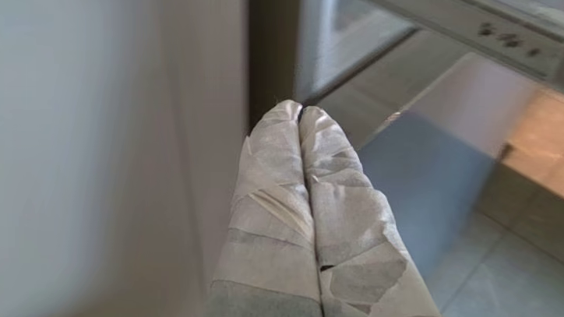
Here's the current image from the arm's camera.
distance from camera to the surface at 134,237 in cm? roughly 40.9 cm
camera to the surface at 543,304 distance pls
Use cm. roughly 126.6 cm
please estimate depth for the surface at 48,217
Use cm. roughly 32.4 cm
